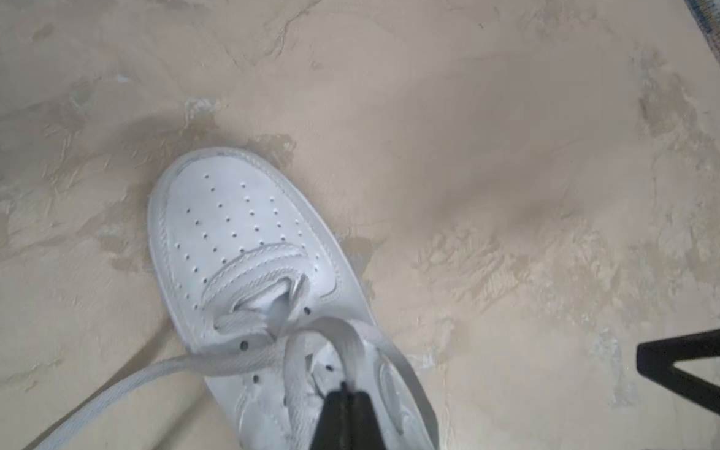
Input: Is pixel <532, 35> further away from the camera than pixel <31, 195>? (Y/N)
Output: Y
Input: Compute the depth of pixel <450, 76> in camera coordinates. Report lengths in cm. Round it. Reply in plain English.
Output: I'd estimate 32 cm.
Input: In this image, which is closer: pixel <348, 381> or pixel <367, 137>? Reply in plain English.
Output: Pixel <348, 381> is nearer.
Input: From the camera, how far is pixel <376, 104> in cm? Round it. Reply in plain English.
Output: It's roughly 30 cm from the lens.
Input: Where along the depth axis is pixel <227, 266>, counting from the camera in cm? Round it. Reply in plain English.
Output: Looks like 19 cm.
